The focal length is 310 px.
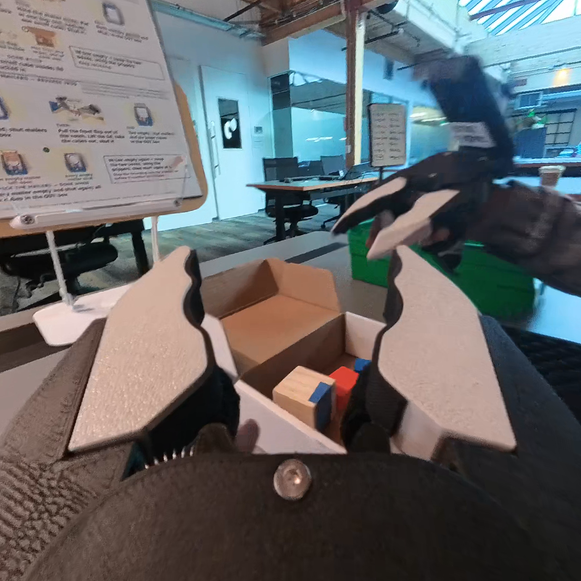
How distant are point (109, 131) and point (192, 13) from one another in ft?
16.598

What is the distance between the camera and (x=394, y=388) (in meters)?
0.069

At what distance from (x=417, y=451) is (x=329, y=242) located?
818mm

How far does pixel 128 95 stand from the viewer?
1.491 feet

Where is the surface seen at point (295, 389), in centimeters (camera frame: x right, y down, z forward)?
(0.4, 8.0, 25.9)

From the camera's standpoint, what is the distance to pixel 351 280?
23.12 inches

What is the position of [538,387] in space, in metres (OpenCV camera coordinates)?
(0.055, 0.021, 0.069)

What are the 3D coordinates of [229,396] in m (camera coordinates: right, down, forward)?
(-0.048, 0.081, 0.247)

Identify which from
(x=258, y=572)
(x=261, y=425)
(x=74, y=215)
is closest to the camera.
(x=258, y=572)

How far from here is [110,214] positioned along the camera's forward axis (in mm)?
441

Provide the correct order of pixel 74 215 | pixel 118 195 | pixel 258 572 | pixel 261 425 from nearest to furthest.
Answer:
pixel 258 572 < pixel 261 425 < pixel 74 215 < pixel 118 195

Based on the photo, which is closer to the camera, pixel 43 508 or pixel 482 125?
pixel 43 508

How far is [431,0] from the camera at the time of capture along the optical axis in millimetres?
4509

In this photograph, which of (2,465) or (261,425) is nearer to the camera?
(2,465)

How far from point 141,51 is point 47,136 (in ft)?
0.685

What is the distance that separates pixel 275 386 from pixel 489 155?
28.5cm

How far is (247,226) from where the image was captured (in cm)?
478.1

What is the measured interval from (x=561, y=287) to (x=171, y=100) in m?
0.596

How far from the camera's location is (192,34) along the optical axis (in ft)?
14.009

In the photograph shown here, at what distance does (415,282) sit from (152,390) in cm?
8.1

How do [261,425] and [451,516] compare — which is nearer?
[451,516]

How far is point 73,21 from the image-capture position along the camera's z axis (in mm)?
406

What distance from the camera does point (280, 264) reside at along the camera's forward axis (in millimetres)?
403
